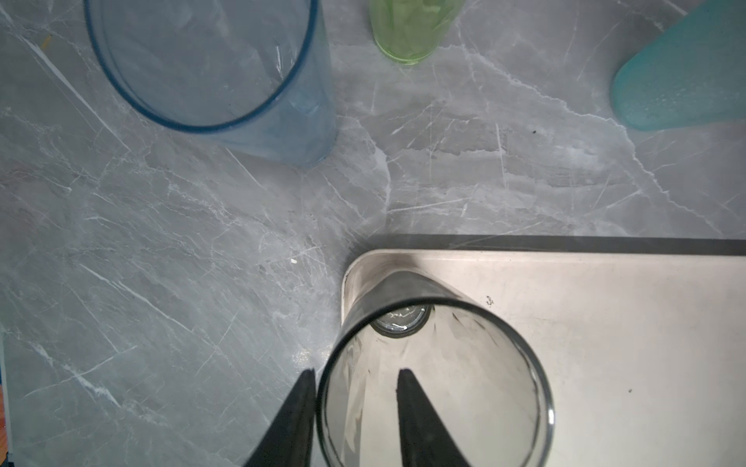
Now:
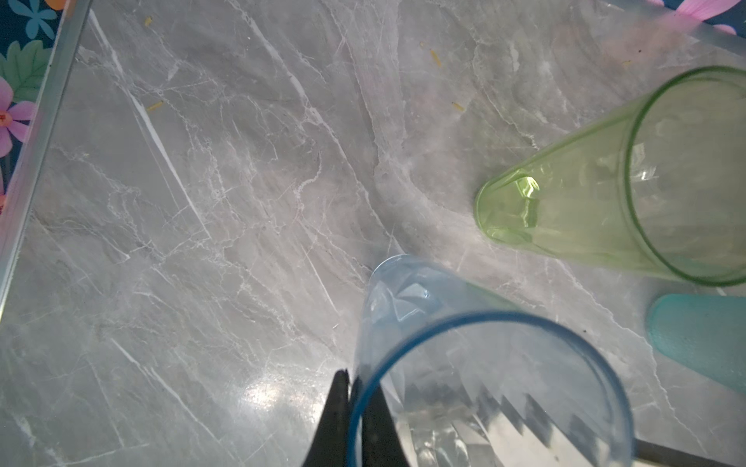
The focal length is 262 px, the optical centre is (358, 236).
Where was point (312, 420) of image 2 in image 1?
[267, 295]
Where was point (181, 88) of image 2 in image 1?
[62, 16]
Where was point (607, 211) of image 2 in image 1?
out of view
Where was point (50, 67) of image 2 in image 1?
out of view
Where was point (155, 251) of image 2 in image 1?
[89, 177]
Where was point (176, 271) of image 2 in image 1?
[112, 189]
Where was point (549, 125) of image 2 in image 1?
out of view
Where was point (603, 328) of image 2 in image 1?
[557, 122]
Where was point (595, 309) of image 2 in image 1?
[542, 104]
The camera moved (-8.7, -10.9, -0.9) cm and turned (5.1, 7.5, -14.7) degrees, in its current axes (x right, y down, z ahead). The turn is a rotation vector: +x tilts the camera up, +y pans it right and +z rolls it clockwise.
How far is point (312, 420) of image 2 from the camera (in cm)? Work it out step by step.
In image 1: (267, 295)
Lens distortion: small, but non-square pixels can throw off triangulation
Depth by eye: about 23.4 cm
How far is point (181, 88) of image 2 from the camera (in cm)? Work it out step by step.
In image 1: (62, 16)
Lens distortion: small, but non-square pixels can throw off triangulation
Depth by eye: about 22.8 cm
